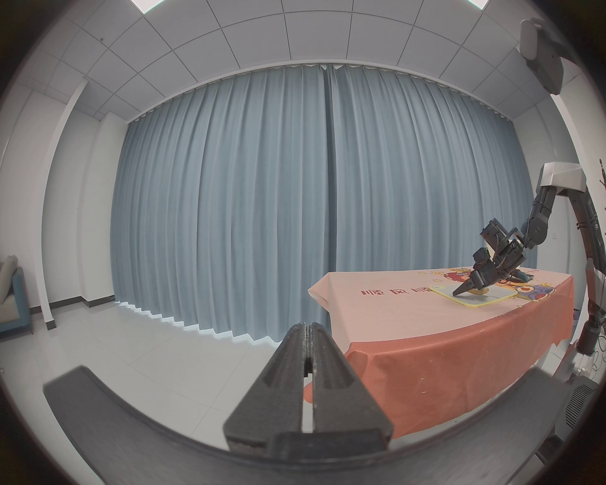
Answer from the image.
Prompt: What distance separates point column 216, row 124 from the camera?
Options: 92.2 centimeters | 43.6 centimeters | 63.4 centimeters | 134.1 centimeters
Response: 134.1 centimeters

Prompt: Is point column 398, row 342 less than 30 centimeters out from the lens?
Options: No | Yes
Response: Yes

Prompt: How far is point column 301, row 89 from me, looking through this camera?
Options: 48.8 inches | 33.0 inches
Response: 48.8 inches

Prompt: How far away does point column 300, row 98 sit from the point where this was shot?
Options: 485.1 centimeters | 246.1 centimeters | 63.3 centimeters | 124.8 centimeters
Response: 124.8 centimeters

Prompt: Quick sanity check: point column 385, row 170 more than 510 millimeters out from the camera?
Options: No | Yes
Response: Yes

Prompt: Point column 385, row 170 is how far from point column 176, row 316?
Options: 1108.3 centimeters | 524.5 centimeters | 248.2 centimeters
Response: 248.2 centimeters

